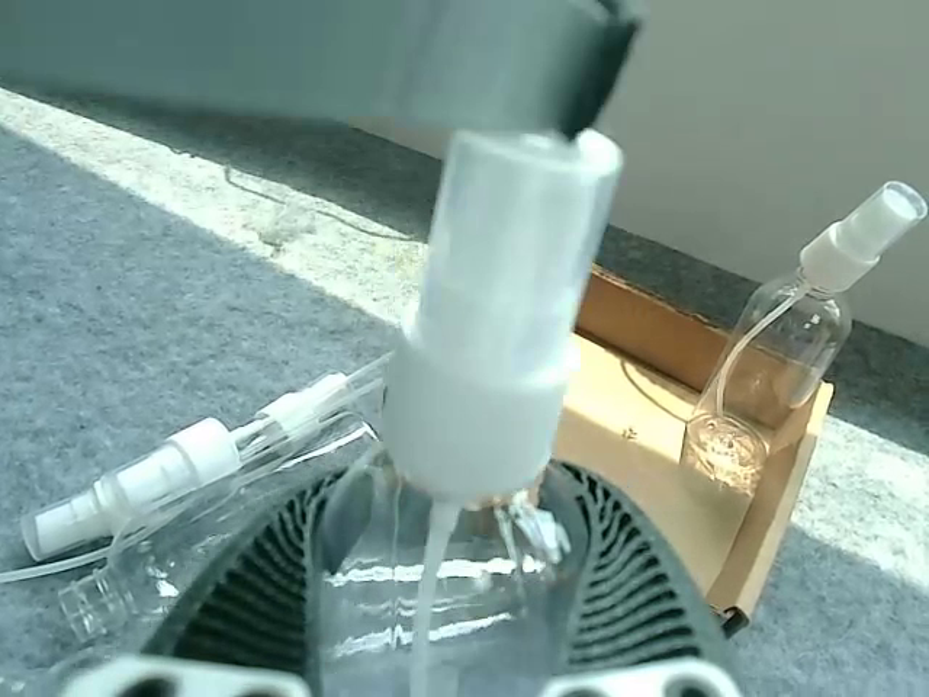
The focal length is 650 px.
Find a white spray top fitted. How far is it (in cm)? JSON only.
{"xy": [479, 369], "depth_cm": 8.5}
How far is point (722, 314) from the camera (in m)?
0.41
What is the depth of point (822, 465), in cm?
32.6
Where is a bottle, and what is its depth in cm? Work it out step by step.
Location: (791, 330)
Endpoints: (750, 298), (836, 351)
Size in the image = sqrt((836 - 750)^2 + (351 - 298)^2) = 101 px
Actual size ≈ 4.1 cm
Distance = focal length * actual size / size in the image = 650 * 4.1 / 101 = 26.4 cm
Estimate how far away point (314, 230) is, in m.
0.41
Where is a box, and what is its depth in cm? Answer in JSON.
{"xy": [649, 355], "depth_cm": 35.4}
